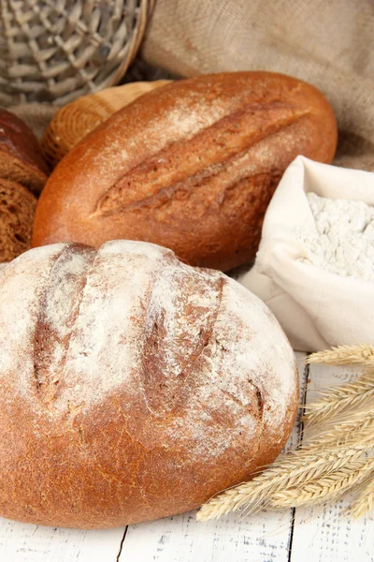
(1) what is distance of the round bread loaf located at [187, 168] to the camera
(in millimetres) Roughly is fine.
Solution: 734 millimetres.
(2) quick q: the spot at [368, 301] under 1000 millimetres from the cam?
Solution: Yes.
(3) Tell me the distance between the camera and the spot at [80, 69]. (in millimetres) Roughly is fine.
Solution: 922 millimetres.
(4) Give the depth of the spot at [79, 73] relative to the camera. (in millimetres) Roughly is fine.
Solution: 924 millimetres.
